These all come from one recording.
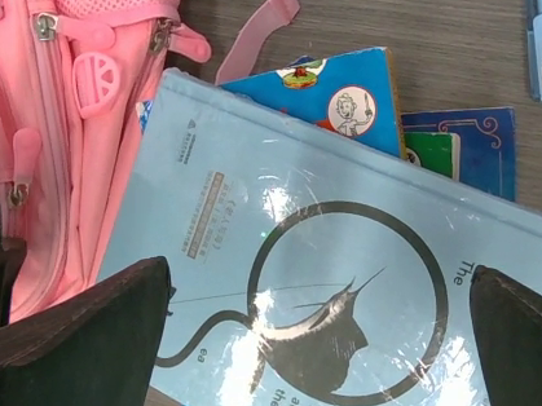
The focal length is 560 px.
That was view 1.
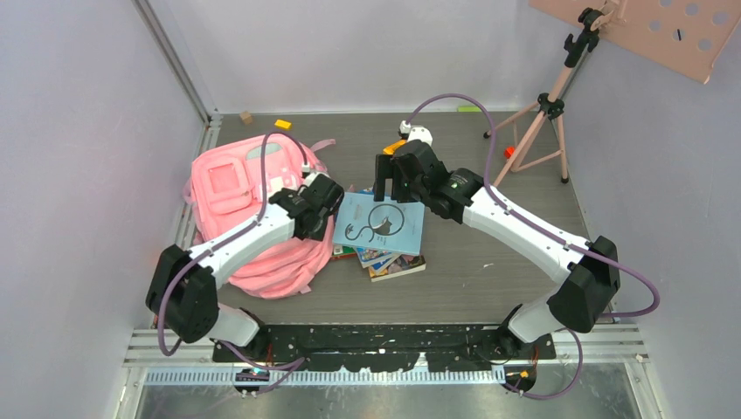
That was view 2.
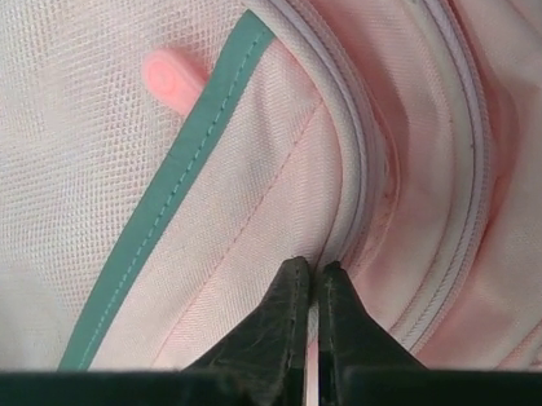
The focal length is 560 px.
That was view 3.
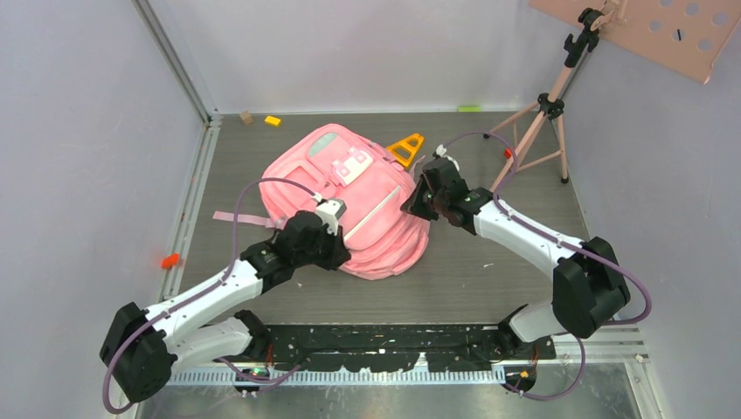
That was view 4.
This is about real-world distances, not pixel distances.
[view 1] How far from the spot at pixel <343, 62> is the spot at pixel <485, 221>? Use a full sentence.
From the spot at pixel <485, 221> to the spot at pixel <343, 62> it is 9.6 cm.
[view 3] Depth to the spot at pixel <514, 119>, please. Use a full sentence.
The spot at pixel <514, 119> appears at a camera distance of 13.6 cm.
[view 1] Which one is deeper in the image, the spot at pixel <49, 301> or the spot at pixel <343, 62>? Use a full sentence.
Seen from the camera, of the spot at pixel <343, 62> and the spot at pixel <49, 301> the further one is the spot at pixel <49, 301>.
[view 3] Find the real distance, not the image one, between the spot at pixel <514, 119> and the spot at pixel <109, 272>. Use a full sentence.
The estimated distance from the spot at pixel <109, 272> to the spot at pixel <514, 119> is 13.2 cm.
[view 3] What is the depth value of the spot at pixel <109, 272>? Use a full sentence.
The estimated depth of the spot at pixel <109, 272> from the camera is 18.8 cm.
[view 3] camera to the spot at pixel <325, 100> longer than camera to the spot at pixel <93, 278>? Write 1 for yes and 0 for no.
0
